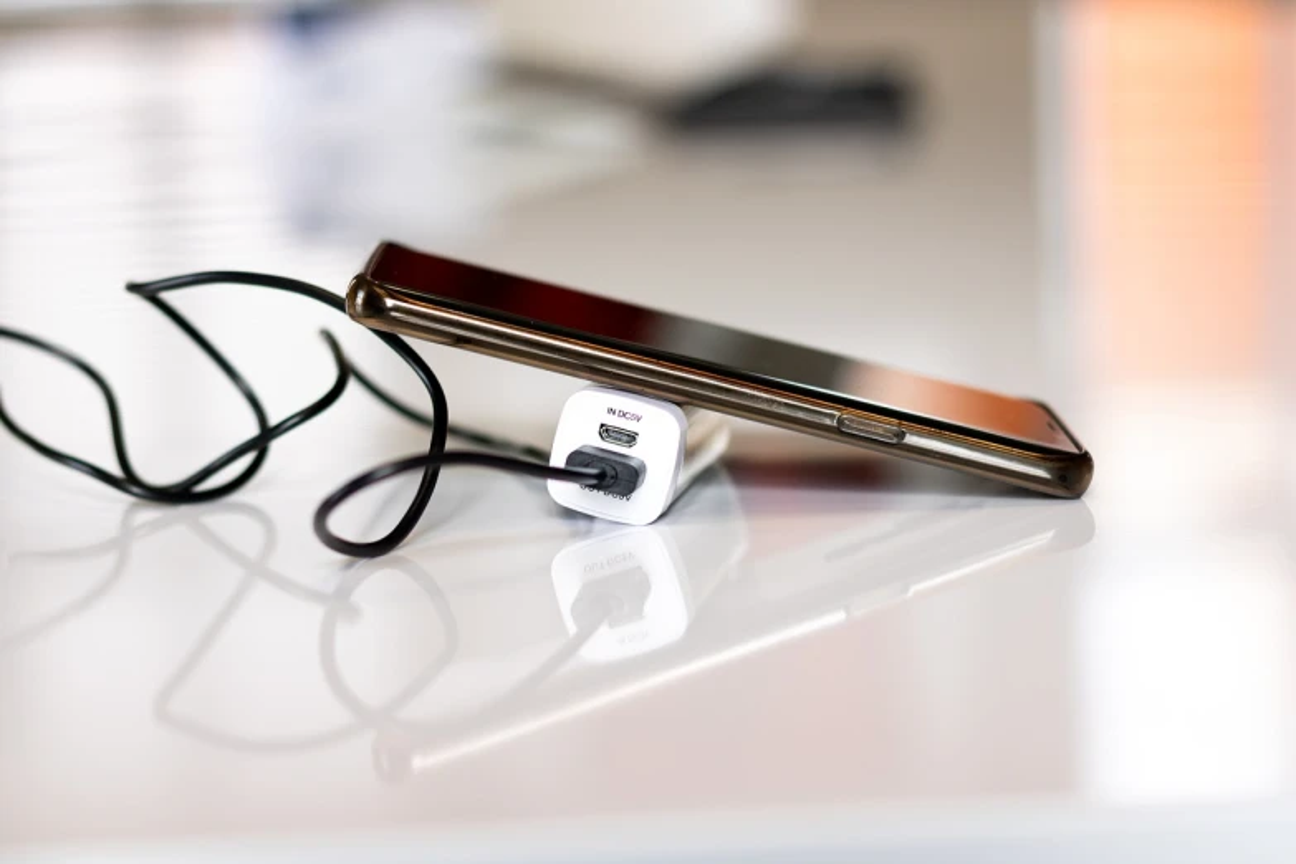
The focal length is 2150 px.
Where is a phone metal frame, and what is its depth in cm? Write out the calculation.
Location: (717, 393)
Endpoints: (346, 300), (1088, 479)
Span in the image = sqrt((1088 - 346)^2 + (479 - 300)^2) = 763 px
Physical span ≈ 15.0 cm
Distance from the camera = focal length * physical span / span in the image = 2150 * 15.0 / 763 = 42.3 cm
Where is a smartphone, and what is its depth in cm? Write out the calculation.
Location: (717, 369)
Endpoints: (353, 283), (1088, 462)
Span in the image = sqrt((1088 - 353)^2 + (462 - 283)^2) = 756 px
Physical span ≈ 15.1 cm
Distance from the camera = focal length * physical span / span in the image = 2150 * 15.1 / 756 = 42.9 cm
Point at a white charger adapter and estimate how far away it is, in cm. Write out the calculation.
Location: (633, 452)
Endpoints: (550, 460), (727, 441)
Span in the image = sqrt((727 - 550)^2 + (460 - 441)^2) = 178 px
Physical span ≈ 3.6 cm
Distance from the camera = focal length * physical span / span in the image = 2150 * 3.6 / 178 = 43.5 cm
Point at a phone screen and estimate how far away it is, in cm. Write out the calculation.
Location: (710, 348)
Endpoints: (373, 264), (1073, 442)
Span in the image = sqrt((1073 - 373)^2 + (442 - 264)^2) = 722 px
Physical span ≈ 14.8 cm
Distance from the camera = focal length * physical span / span in the image = 2150 * 14.8 / 722 = 44.1 cm
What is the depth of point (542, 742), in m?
0.356
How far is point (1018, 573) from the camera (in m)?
0.414
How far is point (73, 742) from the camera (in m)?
0.360
